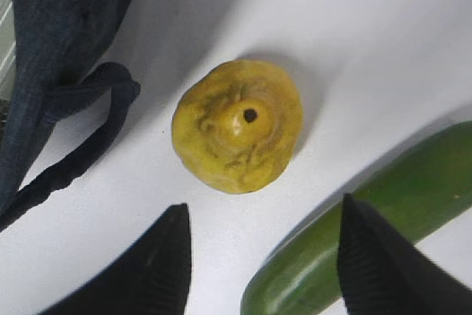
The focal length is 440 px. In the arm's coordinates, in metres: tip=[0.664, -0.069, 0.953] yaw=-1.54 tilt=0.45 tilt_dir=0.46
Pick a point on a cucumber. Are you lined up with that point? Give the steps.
Cucumber: pixel (300, 292)
Spot straight below the gripper: (310, 177)
Error right in the image ≈ -0.003 m
Error up in the image ≈ -0.060 m
Image right, in the arm's axes = (cos(yaw), sin(yaw)) = (cos(-1.54), sin(-1.54)) = (0.031, -1.000)
Image up, in the arm's axes = (-sin(yaw), cos(yaw)) = (1.000, 0.031)
Move = error right · image right + error up · image up = -0.003 · (0.031, -1.000) + (-0.060) · (1.000, 0.031) = (-0.060, 0.001) m
Target = tip + move = (0.664, -0.069) + (-0.060, 0.001) = (0.604, -0.068) m
Distance to move = √((-0.060)² + 0.001²) = 0.060 m
Lined up (within 0.02 m)? 0.060 ≥ 0.02, so no
